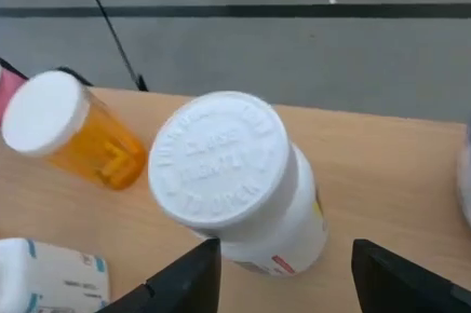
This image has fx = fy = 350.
The white bottle at <239, 190> lies to the gripper's left.
To bring the jaws onto the white bottle at <239, 190> vertically in the wrist view, the gripper should travel 22 millimetres up.
